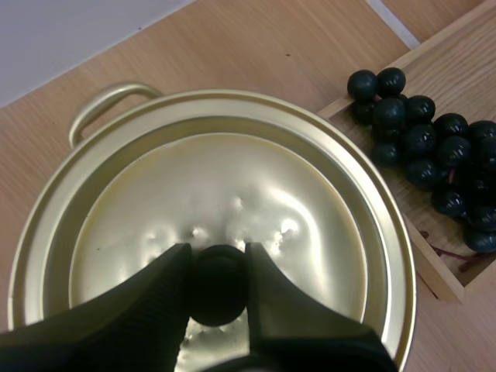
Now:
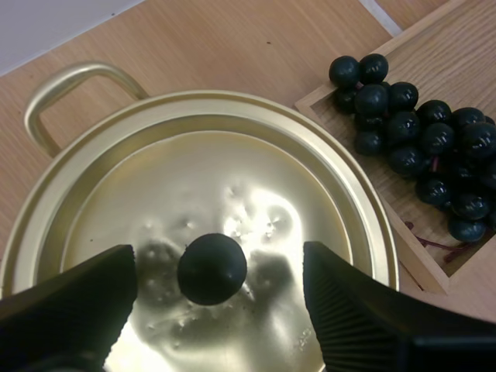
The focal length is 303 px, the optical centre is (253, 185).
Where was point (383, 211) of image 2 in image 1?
[400, 223]
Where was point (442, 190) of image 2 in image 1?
[457, 201]
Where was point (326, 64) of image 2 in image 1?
[344, 77]
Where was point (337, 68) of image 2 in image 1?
[355, 82]
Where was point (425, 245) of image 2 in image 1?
[440, 254]
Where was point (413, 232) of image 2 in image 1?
[428, 241]
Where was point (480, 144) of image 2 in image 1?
out of view
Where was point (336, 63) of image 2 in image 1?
[355, 77]
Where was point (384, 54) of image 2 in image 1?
[401, 67]
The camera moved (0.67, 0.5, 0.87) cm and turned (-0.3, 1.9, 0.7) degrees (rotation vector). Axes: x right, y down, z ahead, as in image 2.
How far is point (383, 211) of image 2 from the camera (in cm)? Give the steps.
In image 1: (400, 223)
Lens distortion: small
Corrected for the turn = (400, 223) rotated by (0.3, -1.9, -0.7) degrees = (388, 219)
Shift in y = 219 − 211 = 8 px, too small to triangulate
Depth by eye ≈ 14.6 cm
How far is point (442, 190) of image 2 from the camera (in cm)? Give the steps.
In image 1: (457, 201)
Lens distortion: small
Corrected for the turn = (457, 201) rotated by (0.3, -1.9, -0.7) degrees = (443, 197)
Shift in y = 197 − 190 = 7 px, too small to triangulate
Depth by eye ≈ 18.9 cm
